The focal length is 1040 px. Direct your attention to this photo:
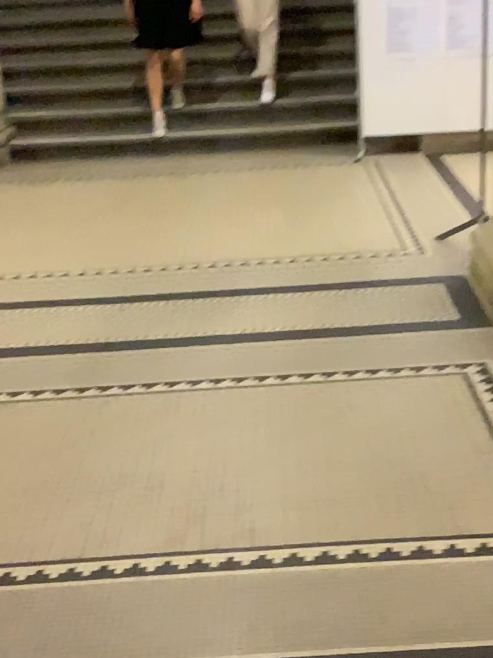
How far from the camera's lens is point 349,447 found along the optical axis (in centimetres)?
318

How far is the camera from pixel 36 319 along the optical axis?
4.52 m

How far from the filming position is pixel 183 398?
12.0 ft

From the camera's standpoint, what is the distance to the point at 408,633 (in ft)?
7.55

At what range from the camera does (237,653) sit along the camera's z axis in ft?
7.50

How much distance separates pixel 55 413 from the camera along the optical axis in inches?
141

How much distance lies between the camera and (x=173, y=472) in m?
3.11

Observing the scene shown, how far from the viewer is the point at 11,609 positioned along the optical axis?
250cm

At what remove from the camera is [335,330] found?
417cm
